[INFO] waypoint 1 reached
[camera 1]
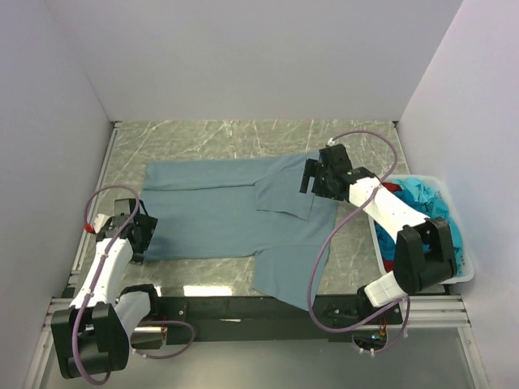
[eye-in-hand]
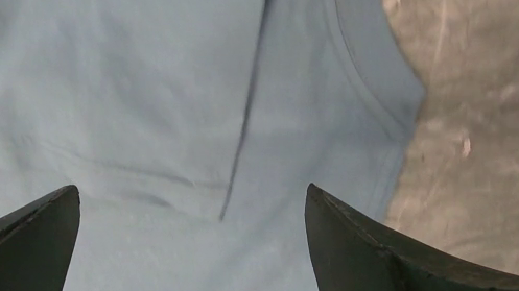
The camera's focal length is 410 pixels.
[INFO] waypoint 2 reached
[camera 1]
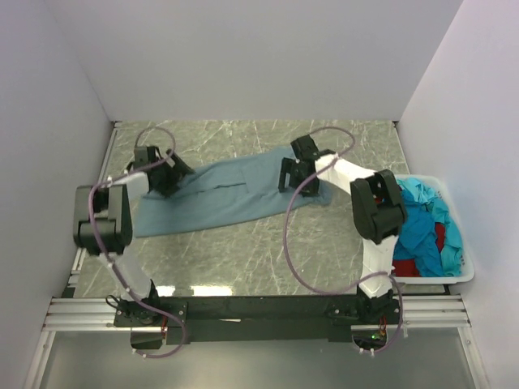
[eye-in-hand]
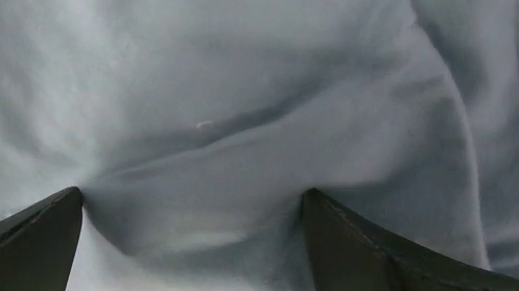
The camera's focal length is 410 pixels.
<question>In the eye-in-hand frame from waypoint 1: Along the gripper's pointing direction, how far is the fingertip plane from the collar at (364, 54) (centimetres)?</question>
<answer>about 9.0 cm</answer>
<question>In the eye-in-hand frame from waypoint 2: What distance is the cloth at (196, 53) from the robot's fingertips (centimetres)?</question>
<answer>about 5.2 cm</answer>
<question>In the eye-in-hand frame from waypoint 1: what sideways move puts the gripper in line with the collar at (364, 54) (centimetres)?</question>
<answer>right by 8.6 cm</answer>
